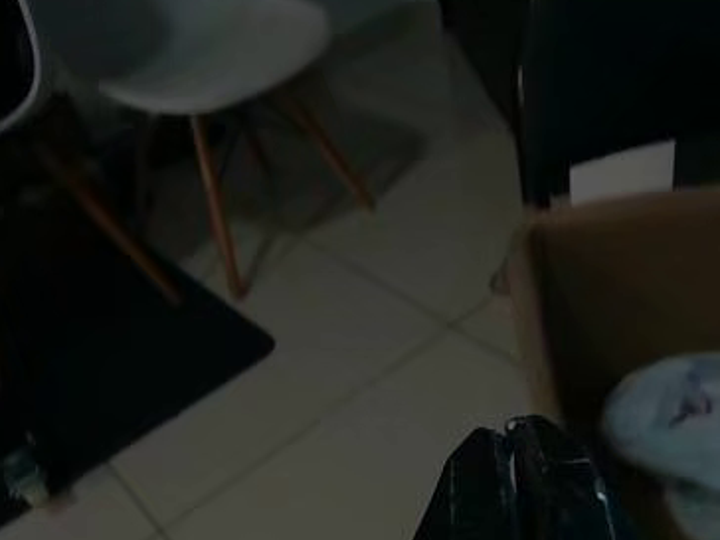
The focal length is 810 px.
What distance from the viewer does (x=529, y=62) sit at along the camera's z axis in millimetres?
558

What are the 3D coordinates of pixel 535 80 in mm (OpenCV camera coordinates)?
(120, -130, 556)

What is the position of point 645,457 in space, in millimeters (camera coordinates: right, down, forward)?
(173, 114, 467)

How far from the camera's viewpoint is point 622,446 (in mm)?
479

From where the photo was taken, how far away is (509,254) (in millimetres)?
481

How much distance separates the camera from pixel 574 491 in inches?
3.03

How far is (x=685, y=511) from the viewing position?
472 millimetres

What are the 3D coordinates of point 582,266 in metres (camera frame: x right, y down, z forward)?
(0.141, -0.003, 0.504)

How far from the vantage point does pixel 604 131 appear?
55.7 centimetres

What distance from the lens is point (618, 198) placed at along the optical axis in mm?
491

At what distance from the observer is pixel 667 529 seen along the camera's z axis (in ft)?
1.586

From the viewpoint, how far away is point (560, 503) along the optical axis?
2.96 inches
